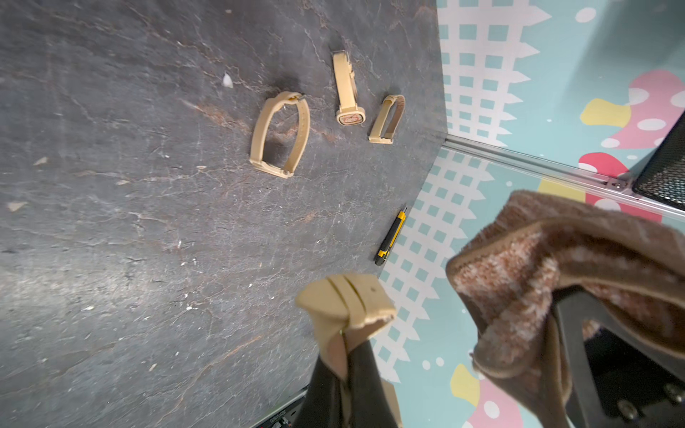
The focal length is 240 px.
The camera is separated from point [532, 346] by 12.4 cm.
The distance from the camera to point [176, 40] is 14.8 cm.
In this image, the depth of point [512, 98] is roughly 51.8 cm.
